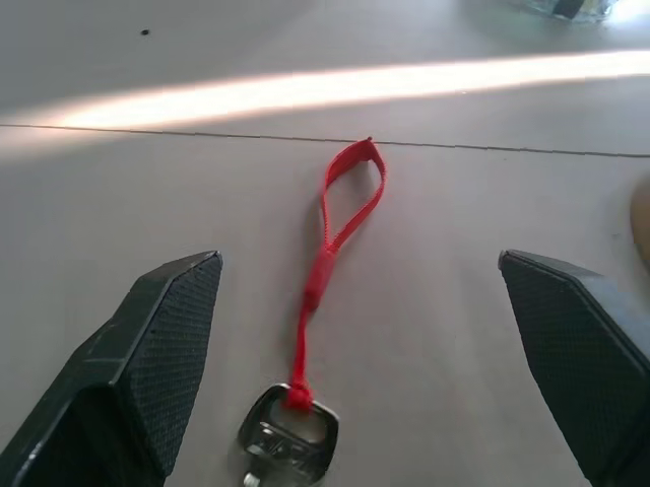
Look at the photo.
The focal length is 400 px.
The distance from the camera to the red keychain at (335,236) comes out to 5.7 inches.
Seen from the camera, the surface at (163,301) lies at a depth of 2.7 inches.
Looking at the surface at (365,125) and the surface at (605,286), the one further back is the surface at (365,125).
